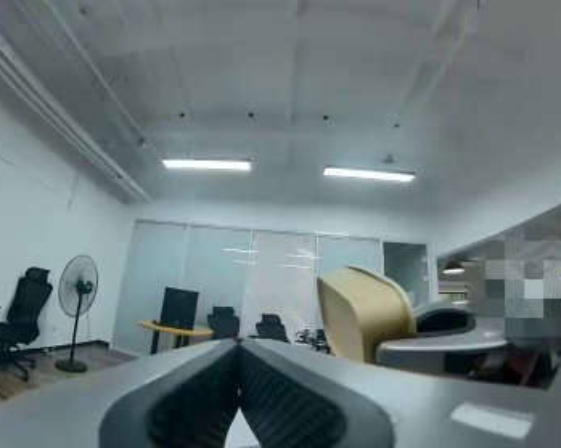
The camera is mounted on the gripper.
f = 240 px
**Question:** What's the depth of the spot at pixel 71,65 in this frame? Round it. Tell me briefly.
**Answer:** About 1.9 meters.

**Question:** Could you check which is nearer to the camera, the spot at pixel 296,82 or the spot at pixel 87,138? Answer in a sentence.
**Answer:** The nearer one is the spot at pixel 87,138.

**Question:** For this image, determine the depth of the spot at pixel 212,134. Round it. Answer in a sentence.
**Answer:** It's 3.8 meters away.

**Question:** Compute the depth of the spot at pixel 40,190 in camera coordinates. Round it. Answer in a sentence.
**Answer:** It's roughly 2.2 meters from the lens.

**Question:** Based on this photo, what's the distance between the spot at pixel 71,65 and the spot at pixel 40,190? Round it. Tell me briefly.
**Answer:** Around 1.7 meters.

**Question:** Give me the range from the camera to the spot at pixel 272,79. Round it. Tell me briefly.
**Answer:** Depth: 3.0 meters.

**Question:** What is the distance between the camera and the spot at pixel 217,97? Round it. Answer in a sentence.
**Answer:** The camera is 3.3 meters from the spot at pixel 217,97.

